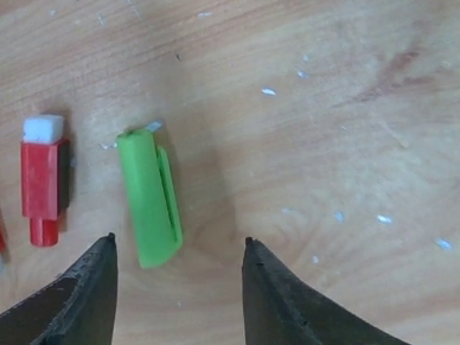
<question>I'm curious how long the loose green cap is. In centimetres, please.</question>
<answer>4.2 centimeters</answer>
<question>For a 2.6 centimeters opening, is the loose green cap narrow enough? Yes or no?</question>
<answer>yes</answer>
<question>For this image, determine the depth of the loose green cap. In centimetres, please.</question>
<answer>15.5 centimeters</answer>
